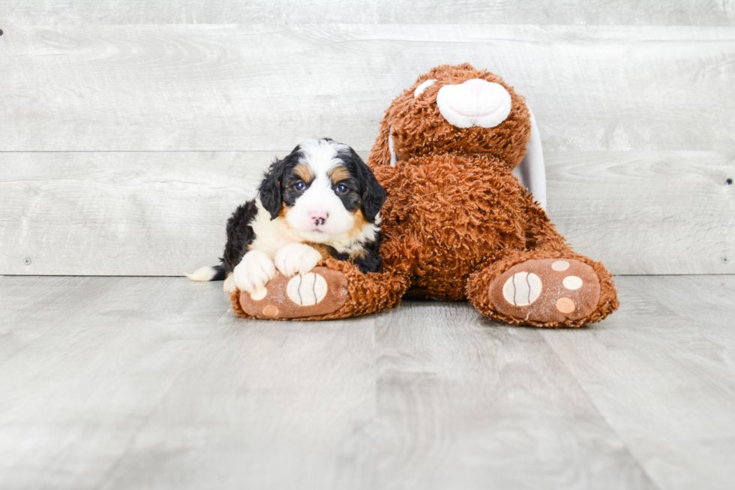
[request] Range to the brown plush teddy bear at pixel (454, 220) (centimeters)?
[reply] around 105.5 centimeters
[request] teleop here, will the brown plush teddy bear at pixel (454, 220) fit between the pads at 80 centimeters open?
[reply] yes
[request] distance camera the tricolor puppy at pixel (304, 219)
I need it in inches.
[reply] around 38.2 inches
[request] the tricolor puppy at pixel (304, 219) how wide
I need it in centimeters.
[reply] around 16.2 centimeters
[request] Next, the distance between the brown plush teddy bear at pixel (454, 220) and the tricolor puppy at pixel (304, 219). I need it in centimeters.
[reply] around 19.5 centimeters
